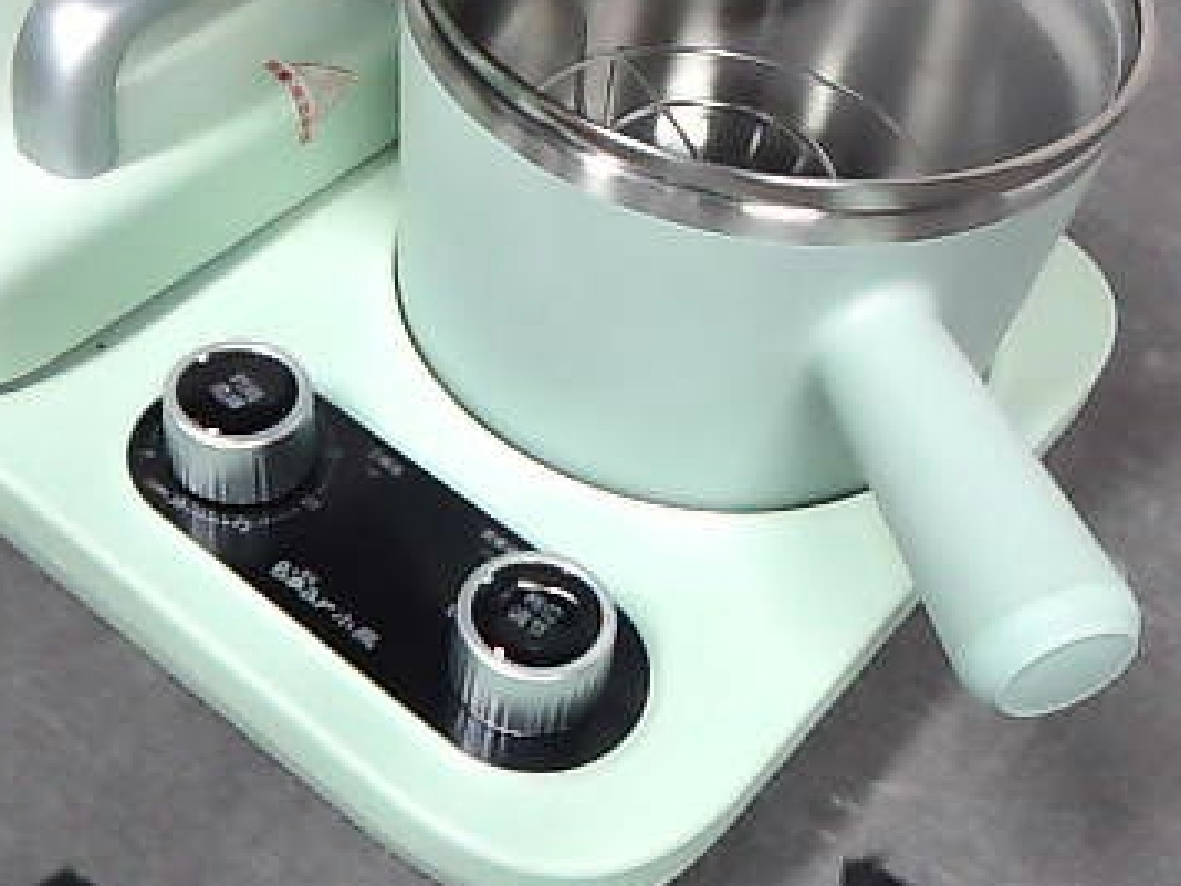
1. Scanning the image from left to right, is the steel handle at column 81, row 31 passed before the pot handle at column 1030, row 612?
yes
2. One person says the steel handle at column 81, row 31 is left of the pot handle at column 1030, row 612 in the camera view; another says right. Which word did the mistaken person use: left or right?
right
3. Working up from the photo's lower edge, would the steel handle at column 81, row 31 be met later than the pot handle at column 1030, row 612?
yes
